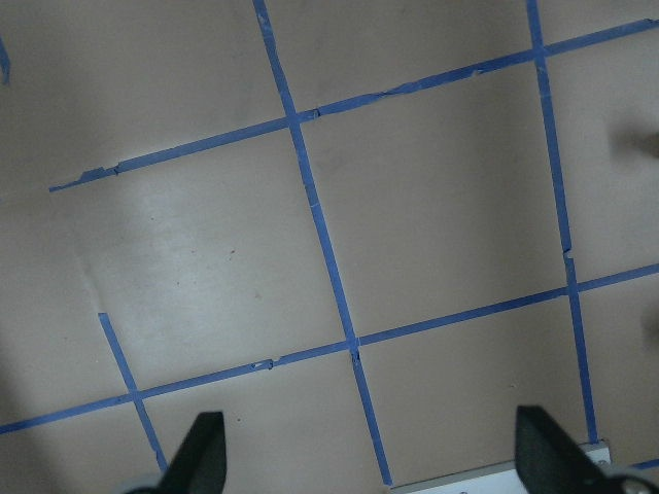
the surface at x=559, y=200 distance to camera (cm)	47.7
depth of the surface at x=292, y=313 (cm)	50.3
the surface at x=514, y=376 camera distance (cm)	52.5
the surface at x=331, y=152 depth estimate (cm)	46.3
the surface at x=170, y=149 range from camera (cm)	46.0
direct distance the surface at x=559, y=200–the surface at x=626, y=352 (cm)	19.3
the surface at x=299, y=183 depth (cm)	47.0
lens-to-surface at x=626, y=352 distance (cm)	52.0
